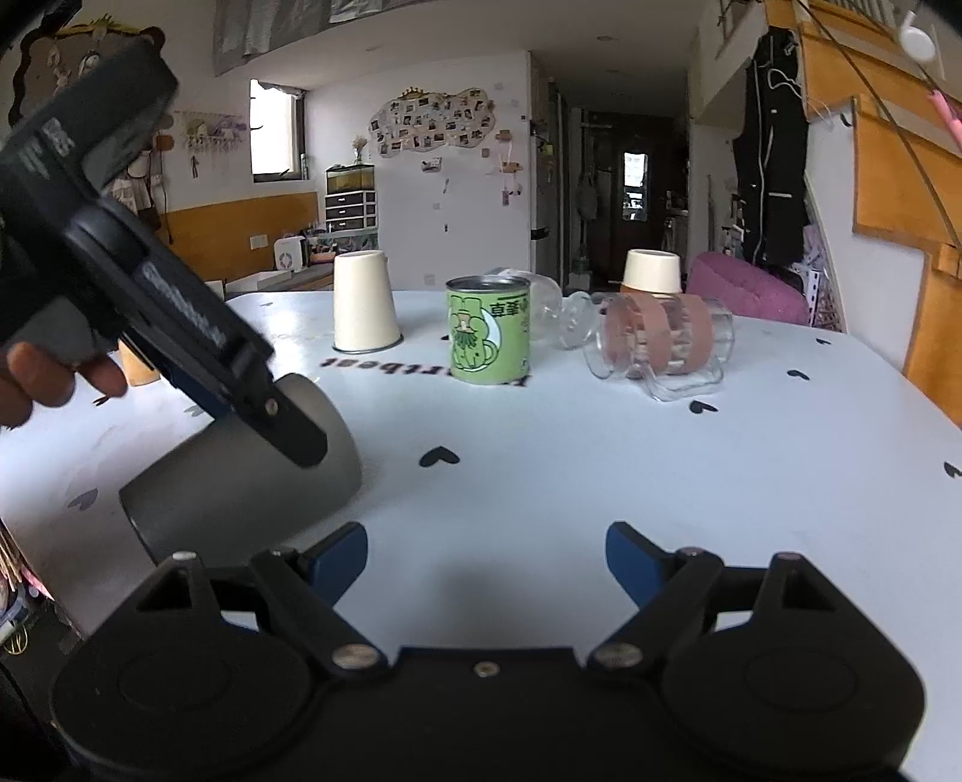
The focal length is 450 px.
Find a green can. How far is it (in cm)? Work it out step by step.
Location: (489, 310)
Edges: (450, 329), (529, 329)
Apparent size = 529 − 450 = 79 px
Physical size ≈ 6.6 cm
Depth = focal length × physical size ÷ apparent size = 450 × 6.6 ÷ 79 = 37.6 cm
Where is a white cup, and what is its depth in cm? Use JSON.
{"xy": [365, 319], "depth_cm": 44.9}
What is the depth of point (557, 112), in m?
2.994
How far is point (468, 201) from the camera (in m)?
2.684
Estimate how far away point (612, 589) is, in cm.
18.1
